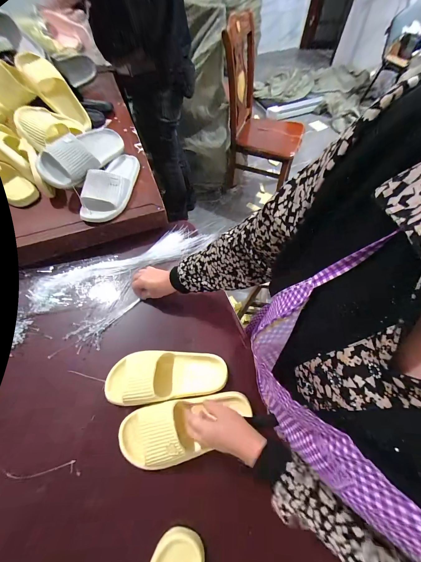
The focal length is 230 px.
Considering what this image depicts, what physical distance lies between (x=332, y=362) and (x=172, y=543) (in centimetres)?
42.5

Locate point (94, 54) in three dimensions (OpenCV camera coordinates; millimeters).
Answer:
(-633, -1237, 1264)

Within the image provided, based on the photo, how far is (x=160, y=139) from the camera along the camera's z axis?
1444mm

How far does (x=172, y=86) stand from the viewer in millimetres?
1136

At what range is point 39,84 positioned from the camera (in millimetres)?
763

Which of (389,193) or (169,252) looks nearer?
(389,193)

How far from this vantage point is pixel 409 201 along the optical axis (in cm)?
14.6

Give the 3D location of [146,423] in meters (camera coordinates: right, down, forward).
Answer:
(-0.123, 0.272, 0.442)

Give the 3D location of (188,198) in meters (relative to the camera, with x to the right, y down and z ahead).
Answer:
(-0.185, -0.702, 1.975)

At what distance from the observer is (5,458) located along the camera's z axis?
435 mm

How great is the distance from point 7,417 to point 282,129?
1.924 m

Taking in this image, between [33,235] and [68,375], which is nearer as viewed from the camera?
[68,375]

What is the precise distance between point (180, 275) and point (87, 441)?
1.242ft

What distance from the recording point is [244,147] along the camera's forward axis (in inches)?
61.40

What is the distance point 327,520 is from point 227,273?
35.7cm

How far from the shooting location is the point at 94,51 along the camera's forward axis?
1.268 m

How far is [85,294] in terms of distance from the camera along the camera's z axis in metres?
0.600

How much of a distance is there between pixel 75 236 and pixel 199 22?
1.411 meters

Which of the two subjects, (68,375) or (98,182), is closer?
(68,375)

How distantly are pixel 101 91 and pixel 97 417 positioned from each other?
1144 millimetres

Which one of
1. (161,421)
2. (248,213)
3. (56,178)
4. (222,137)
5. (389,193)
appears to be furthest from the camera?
(248,213)

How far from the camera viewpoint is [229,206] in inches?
84.94

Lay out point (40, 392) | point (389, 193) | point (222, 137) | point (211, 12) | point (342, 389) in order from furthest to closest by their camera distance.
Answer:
point (222, 137), point (211, 12), point (40, 392), point (342, 389), point (389, 193)
